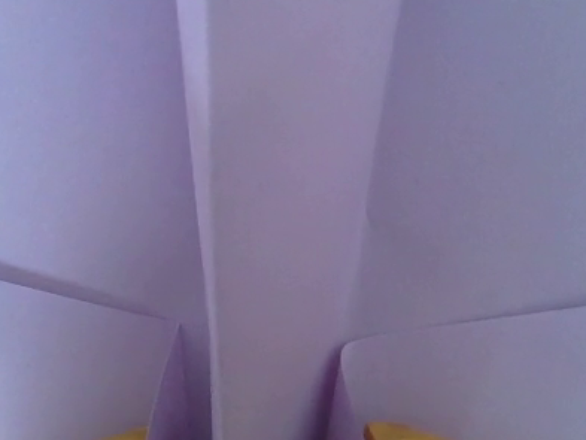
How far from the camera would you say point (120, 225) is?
9.2 centimetres
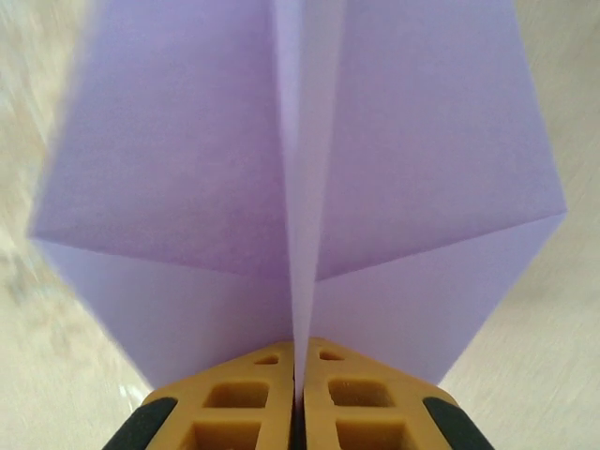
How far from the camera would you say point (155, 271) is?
12.3 centimetres
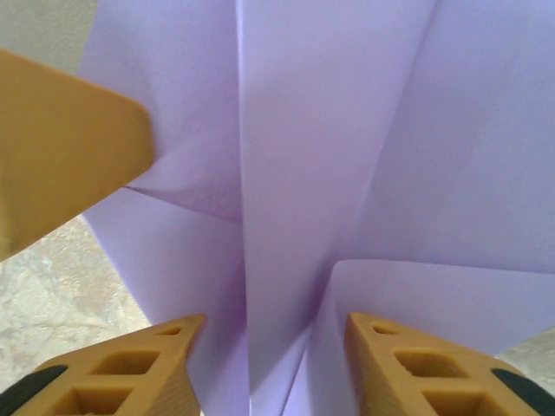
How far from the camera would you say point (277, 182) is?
9.3 centimetres
